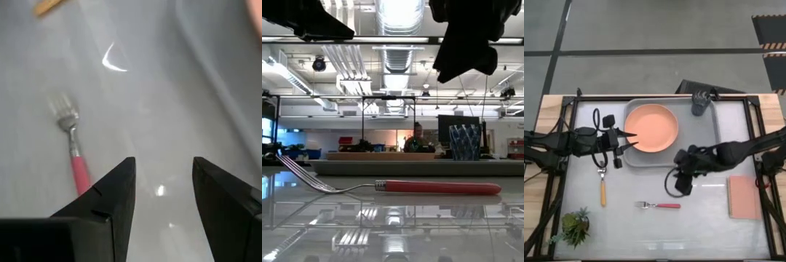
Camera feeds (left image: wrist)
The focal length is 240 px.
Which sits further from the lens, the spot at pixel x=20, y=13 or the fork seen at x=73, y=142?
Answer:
spot at pixel x=20, y=13
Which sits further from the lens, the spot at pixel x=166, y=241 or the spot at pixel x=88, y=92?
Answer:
spot at pixel x=88, y=92
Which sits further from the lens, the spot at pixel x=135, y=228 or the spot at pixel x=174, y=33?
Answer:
spot at pixel x=174, y=33
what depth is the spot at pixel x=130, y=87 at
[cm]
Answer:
27.7
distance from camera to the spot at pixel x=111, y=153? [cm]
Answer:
26.3
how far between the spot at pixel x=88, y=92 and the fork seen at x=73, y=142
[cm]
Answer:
6.3
